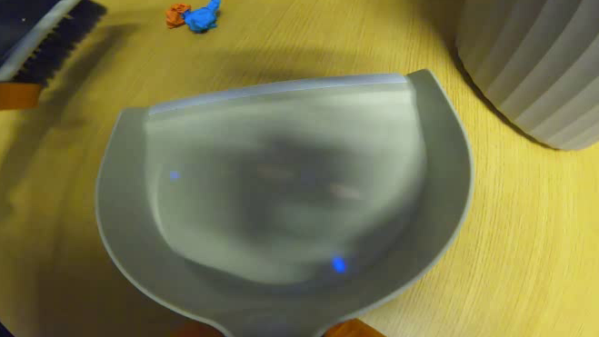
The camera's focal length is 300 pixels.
Locate the grey dustpan and estimate the distance from the camera (centimetres). (Use 'N/A' if it's out of view.)
(285, 180), 17.4 cm
depth of the scraps at (194, 14)
(Use 'N/A' if it's out of view.)
24.5 cm
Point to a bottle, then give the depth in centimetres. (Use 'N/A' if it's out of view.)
N/A
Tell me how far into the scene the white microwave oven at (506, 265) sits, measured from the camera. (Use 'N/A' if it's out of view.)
N/A
